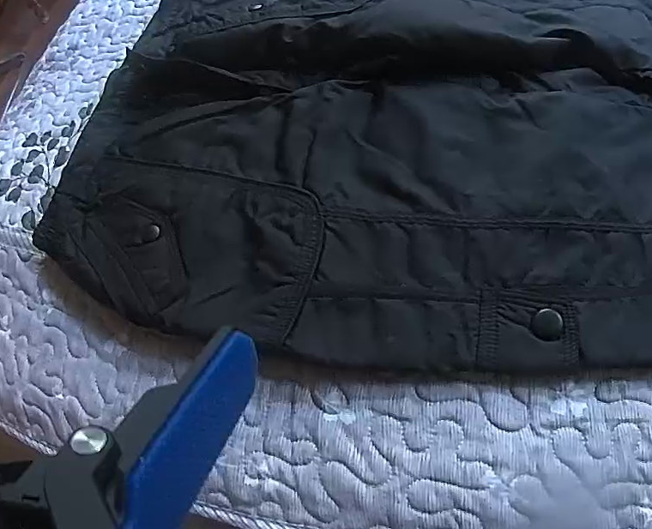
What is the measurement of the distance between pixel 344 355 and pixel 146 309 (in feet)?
0.464

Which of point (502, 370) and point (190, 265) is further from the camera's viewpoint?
point (190, 265)

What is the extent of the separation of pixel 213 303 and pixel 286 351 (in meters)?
0.058

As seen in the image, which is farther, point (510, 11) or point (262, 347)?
point (510, 11)

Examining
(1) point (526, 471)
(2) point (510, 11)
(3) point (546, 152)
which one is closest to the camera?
(1) point (526, 471)

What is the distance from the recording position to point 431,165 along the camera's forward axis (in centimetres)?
32.7

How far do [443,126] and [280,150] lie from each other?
0.369 feet

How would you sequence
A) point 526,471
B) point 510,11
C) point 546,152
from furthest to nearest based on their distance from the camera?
1. point 510,11
2. point 546,152
3. point 526,471

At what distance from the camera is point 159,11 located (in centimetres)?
55.6

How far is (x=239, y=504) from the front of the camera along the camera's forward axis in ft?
1.022

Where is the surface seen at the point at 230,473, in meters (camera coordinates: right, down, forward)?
(-0.068, 0.133, 0.321)

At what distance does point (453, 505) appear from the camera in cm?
27.6

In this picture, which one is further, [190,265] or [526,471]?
[190,265]

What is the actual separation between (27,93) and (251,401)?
1.721 feet

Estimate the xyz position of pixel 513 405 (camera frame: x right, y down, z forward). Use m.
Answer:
(0.106, 0.086, 0.292)

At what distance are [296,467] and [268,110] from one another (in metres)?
0.244

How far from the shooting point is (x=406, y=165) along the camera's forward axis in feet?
1.088

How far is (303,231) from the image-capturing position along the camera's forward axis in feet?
1.107

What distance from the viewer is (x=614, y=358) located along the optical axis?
275mm

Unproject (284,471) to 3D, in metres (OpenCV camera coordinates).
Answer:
(-0.032, 0.128, 0.314)

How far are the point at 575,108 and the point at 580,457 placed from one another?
23.9cm

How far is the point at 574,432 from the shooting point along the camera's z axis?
0.901 feet

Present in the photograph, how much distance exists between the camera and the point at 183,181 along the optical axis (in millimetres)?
369
